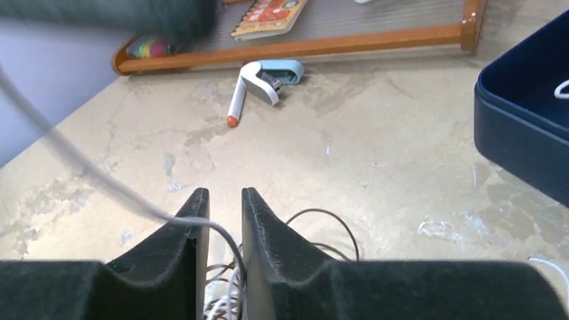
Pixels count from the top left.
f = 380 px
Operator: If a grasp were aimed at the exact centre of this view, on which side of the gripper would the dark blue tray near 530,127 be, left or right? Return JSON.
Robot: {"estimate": "right"}
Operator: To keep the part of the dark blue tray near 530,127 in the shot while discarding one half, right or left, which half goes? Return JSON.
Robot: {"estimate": "left"}
